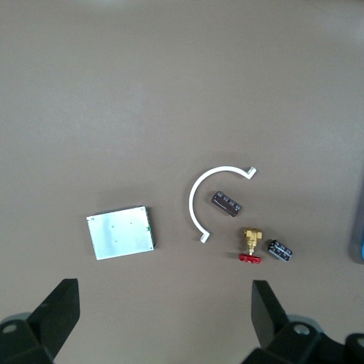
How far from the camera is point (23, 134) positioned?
657 mm

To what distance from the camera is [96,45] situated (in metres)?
0.636

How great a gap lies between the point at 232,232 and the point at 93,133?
383 mm

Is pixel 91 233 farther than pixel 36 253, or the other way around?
pixel 36 253

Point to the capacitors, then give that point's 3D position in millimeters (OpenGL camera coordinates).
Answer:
(228,202), at (101, -45, -639)

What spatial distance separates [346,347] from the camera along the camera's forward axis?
97mm

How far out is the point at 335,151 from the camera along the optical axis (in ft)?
2.126

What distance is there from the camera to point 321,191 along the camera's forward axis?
65.7 cm

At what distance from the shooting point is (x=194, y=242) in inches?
26.54

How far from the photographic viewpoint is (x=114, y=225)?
634 mm

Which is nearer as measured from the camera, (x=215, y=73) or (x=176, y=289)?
(x=215, y=73)

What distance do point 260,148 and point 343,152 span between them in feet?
0.611

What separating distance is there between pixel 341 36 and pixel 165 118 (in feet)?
1.362

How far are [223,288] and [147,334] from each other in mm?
216

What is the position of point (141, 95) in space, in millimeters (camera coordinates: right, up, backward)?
(-89, 188, -645)

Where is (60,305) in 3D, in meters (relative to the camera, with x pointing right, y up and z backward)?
(-0.053, -0.054, -0.128)

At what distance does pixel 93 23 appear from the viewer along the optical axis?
2.073ft
